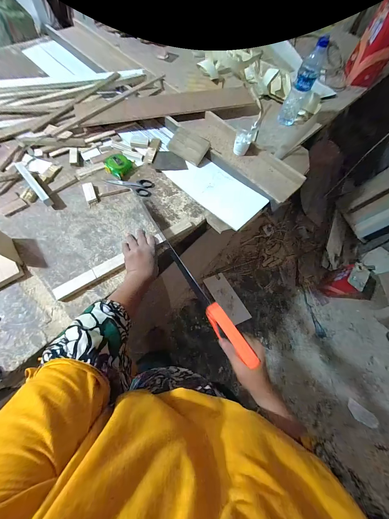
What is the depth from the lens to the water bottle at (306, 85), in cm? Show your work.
Opposite edges: (326, 34), (284, 125)
Real span across the view ≈ 35.4 cm
Span in the image = √((326 − 284)² + (125 − 34)²) = 100 px
Focal length ≈ 200 px
Distance = focal length × real span ÷ span in the image = 200 × 35.4 ÷ 100 = 70.8 cm
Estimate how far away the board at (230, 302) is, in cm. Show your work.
Opposite edges: (211, 276), (243, 322)
Real span across the view ≈ 37.1 cm
Span in the image = √((243 − 211)² + (322 − 276)²) = 56 px
Distance = focal length × real span ÷ span in the image = 200 × 37.1 ÷ 56 = 132.5 cm
